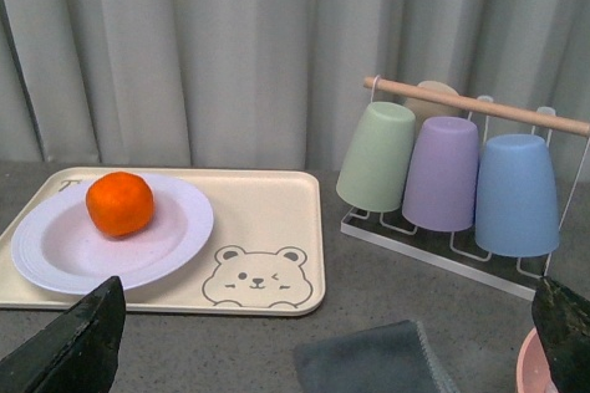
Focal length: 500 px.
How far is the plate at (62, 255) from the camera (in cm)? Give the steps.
Real span ≈ 21.9 cm
Opposite edges: (12, 248), (211, 221)
Apparent span = √((211 - 12)² + (248 - 221)²) = 201 px
Distance = focal length × real span / apparent span = 500 × 21.9 / 201 = 54.5 cm
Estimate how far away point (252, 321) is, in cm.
48.5
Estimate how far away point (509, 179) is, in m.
0.464
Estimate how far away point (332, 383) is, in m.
0.413
